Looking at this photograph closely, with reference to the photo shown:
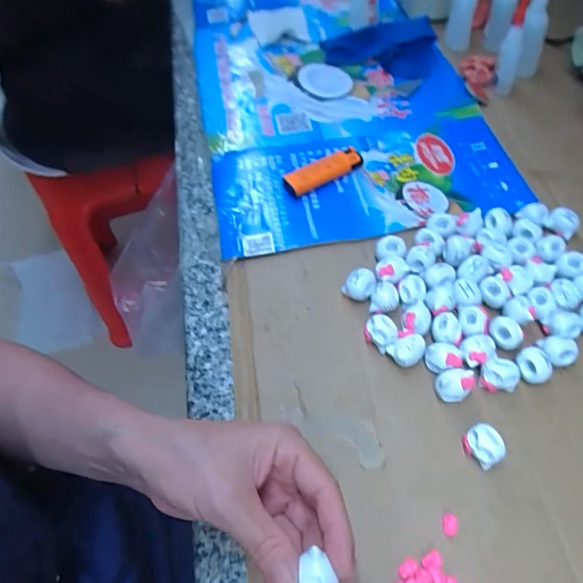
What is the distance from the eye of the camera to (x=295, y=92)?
0.542m

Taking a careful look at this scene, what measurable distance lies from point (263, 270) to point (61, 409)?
0.587 feet

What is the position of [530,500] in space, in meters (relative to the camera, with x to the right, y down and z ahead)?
(0.154, 0.134, 0.249)

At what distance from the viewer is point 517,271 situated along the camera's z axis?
337 millimetres

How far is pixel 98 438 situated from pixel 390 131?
401 mm

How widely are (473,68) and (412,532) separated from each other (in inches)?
19.67

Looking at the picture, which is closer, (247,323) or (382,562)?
(382,562)

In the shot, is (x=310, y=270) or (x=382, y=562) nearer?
(x=382, y=562)

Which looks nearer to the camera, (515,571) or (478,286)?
(515,571)

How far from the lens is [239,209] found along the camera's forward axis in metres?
0.430

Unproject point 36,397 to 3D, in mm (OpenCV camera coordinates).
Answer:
(-161, 70, 299)

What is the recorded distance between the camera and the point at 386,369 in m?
0.314

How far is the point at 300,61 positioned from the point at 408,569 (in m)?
0.555

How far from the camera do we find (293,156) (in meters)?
0.464

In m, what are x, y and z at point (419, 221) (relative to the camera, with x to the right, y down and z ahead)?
(0.116, -0.061, 0.394)

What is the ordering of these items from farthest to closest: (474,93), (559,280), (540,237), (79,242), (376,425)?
(79,242) → (474,93) → (540,237) → (559,280) → (376,425)

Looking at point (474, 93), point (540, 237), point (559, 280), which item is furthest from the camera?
point (474, 93)

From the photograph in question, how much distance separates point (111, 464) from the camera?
0.249 m

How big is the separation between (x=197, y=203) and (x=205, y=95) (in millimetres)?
160

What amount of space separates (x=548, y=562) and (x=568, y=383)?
0.128 m

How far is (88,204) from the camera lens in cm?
99.4

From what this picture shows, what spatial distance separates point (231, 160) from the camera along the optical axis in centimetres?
47.0

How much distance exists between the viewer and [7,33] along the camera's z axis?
2.463 feet
